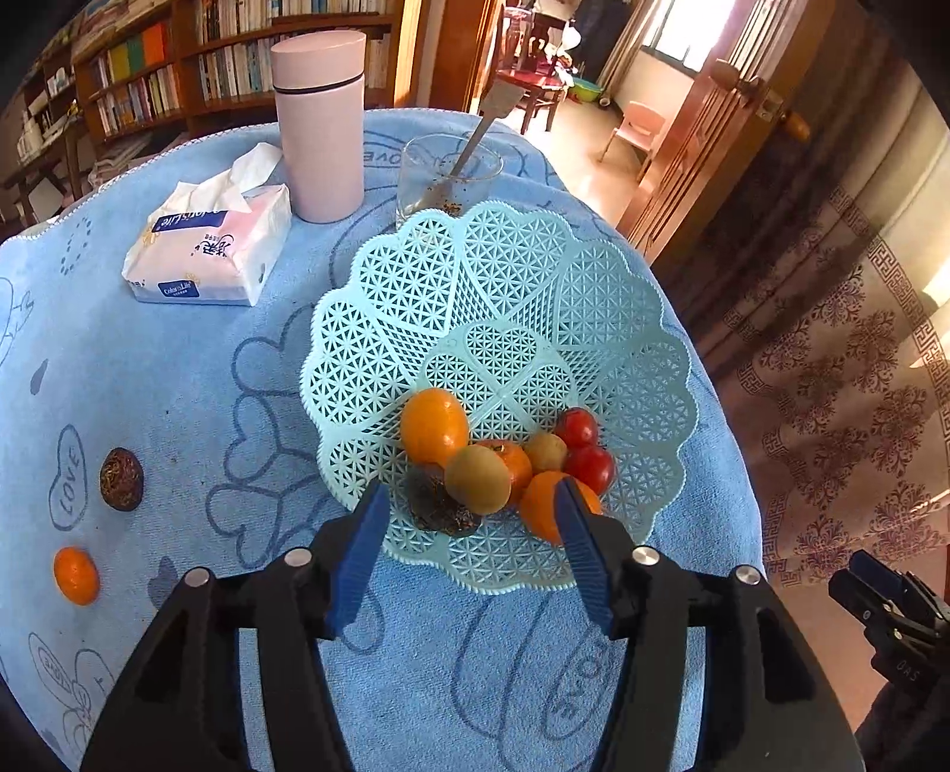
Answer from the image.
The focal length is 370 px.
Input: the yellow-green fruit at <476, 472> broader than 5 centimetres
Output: no
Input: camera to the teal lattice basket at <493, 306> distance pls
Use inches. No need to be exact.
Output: 10 inches or so.
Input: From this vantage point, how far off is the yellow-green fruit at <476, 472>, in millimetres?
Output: Approximately 154 millimetres.
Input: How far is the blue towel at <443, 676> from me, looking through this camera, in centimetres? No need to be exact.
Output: It's about 16 centimetres away.
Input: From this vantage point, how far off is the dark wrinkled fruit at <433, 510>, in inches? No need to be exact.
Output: Estimated at 6 inches.
